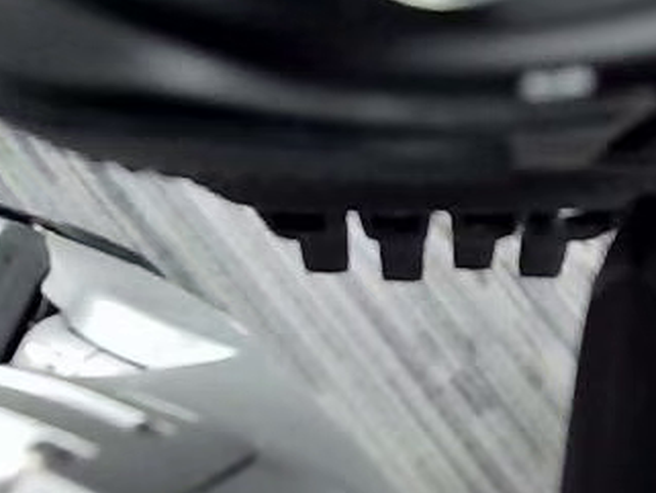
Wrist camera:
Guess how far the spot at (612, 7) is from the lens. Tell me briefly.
Maybe 4.1cm.
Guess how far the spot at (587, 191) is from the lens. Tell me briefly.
Maybe 5.9cm.
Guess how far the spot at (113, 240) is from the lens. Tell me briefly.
Maybe 53.1cm.
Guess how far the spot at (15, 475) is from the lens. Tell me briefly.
Maybe 8.8cm.
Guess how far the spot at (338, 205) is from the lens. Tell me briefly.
Maybe 7.3cm.
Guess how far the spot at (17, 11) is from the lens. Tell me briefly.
Maybe 5.7cm.
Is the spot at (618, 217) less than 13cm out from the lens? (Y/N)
Y
